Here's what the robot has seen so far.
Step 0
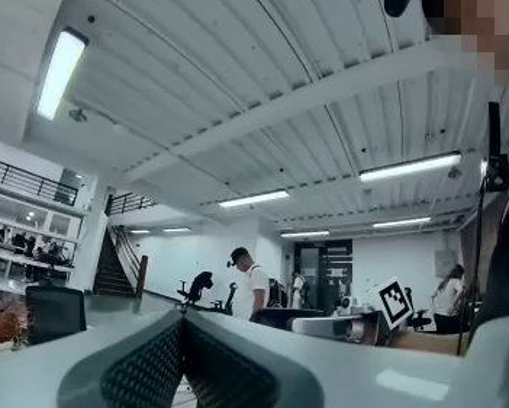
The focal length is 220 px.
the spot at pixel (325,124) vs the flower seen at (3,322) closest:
the flower seen at (3,322)
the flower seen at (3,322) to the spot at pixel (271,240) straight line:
5.13 metres
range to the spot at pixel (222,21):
1.30 metres
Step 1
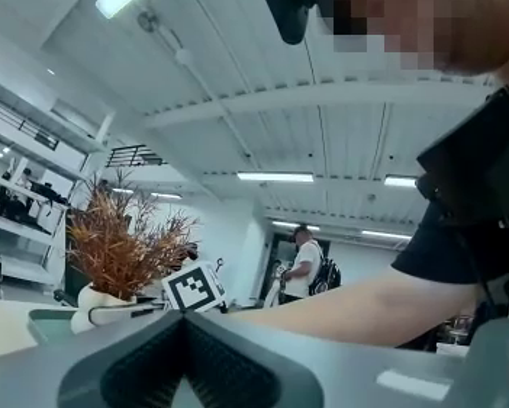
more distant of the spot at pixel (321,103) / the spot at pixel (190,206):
the spot at pixel (190,206)
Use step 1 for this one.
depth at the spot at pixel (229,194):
5.01 metres
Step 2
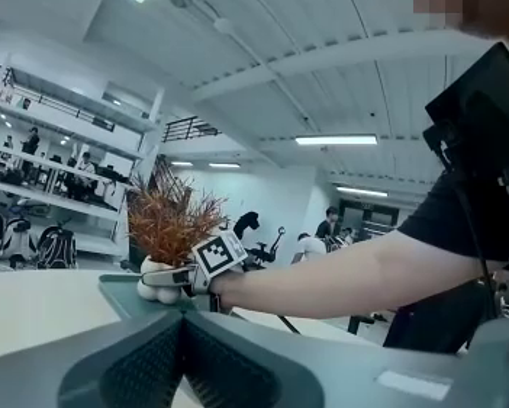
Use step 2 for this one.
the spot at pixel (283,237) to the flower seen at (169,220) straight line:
4.66 metres
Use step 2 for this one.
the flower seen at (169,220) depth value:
0.37 metres
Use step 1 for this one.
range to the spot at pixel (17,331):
0.15 metres
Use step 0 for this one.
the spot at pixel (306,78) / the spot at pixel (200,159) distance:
1.89 metres
